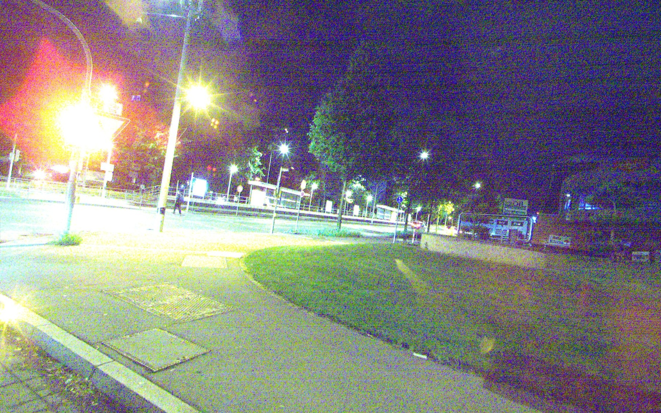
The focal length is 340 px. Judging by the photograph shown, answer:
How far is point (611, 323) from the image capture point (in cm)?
474

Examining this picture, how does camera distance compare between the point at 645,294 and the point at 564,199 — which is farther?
the point at 564,199

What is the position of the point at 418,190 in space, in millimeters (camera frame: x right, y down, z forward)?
(8740, -2419, 34385)

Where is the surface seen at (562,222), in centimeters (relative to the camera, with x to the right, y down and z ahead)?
(3756, 111, 5542)

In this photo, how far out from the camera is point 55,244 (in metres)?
8.20

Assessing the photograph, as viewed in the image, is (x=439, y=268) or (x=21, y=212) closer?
(x=439, y=268)

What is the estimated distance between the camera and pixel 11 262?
139ft

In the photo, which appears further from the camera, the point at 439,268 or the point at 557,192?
the point at 557,192

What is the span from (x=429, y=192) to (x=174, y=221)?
87.7 ft

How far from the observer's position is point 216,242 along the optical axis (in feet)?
38.8

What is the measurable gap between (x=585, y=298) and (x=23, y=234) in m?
13.4

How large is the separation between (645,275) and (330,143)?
18.1m

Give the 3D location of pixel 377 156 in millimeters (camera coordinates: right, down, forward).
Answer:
(3149, -3940, 23497)

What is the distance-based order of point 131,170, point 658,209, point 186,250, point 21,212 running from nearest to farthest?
point 186,250, point 21,212, point 658,209, point 131,170

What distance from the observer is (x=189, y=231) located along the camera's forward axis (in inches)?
606

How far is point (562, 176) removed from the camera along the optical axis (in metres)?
56.1

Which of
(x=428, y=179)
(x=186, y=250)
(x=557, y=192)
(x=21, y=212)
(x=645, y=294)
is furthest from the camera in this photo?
(x=557, y=192)

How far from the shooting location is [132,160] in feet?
167

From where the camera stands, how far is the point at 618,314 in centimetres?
504

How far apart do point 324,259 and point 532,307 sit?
428 centimetres

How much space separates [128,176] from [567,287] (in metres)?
68.1

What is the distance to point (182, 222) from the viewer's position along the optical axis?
1997 cm

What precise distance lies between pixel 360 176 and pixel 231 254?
60.7 ft
